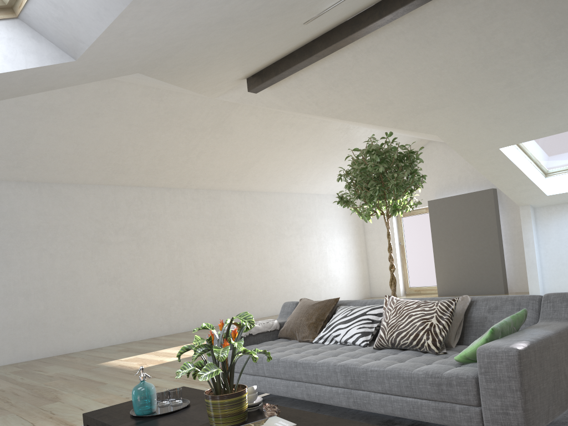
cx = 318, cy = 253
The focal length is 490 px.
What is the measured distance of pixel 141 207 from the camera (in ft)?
29.5

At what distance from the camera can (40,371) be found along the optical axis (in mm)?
6320

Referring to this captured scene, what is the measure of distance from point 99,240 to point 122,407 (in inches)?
254

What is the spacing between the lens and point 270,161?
989cm

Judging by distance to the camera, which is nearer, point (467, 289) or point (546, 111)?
point (546, 111)

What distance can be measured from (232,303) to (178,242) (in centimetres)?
170

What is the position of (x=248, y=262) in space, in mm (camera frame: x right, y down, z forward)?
(-1499, 177, 10565)

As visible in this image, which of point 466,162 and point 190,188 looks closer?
point 190,188

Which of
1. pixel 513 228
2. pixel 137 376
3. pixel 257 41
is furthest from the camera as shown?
pixel 513 228

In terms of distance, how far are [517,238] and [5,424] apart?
9.47m

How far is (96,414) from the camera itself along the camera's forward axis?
2579mm

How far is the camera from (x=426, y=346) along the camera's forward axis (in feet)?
9.34

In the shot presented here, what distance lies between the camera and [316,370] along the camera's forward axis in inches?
118

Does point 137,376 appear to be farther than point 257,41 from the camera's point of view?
Yes

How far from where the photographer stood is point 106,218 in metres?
8.55

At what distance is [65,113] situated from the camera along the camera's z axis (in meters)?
6.69

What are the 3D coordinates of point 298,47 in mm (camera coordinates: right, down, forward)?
(-241, -2490, 5940)

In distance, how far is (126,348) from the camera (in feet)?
25.8

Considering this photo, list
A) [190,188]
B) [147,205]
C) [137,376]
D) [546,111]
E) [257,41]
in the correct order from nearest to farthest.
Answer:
[257,41], [137,376], [546,111], [147,205], [190,188]

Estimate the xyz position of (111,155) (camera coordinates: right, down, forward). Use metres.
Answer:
(-3.31, -1.57, 7.89)

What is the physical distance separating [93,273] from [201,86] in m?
4.07

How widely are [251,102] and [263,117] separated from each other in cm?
97

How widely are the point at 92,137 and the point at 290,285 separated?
545cm
